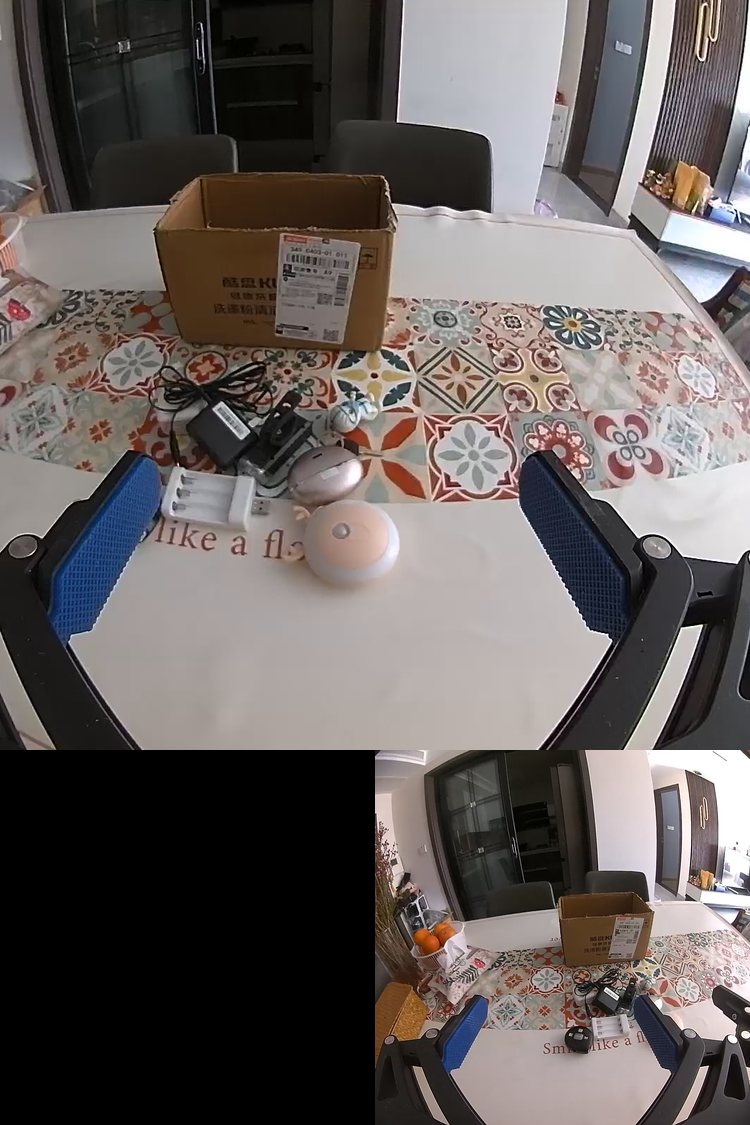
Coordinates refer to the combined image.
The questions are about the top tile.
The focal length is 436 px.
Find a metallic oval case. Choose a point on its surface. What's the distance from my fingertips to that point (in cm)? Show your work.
Where the fingertips would meet: pixel (343, 449), depth ≈ 12.9 cm
Metallic oval case: pixel (326, 476), depth ≈ 33.9 cm
Ahead = object depth - fingertip depth = 33.9 - 12.9 = 21.0 cm
Right of the fingertips ≈ -1.1 cm
Down from the fingertips ≈ 8.2 cm
Straight-line distance = sqrt(ahead^2 + right^2 + down^2) = sqrt(21.0^2 + (-1.1)^2 + 8.2^2) = 22.6 cm
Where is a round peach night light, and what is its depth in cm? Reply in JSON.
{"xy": [351, 543], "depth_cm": 29.0}
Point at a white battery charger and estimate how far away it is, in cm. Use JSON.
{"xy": [211, 498], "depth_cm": 34.2}
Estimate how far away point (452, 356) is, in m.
0.491
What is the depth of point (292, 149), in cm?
317.1
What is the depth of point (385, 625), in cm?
26.8
